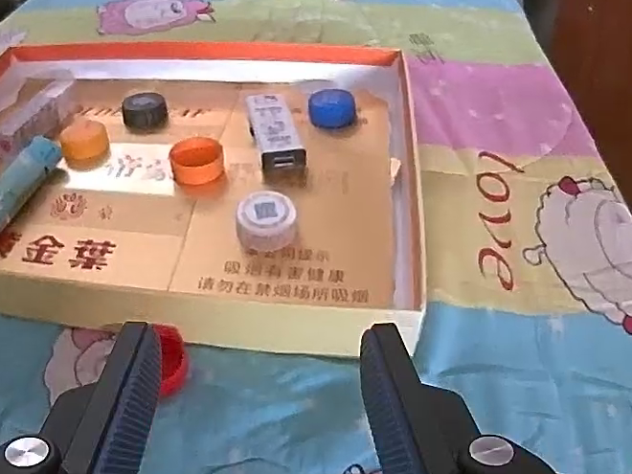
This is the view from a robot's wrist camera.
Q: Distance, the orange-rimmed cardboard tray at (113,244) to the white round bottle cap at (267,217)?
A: 7.9 centimeters
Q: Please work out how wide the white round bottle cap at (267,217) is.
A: 2.9 centimeters
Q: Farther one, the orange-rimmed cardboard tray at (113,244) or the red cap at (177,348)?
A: The orange-rimmed cardboard tray
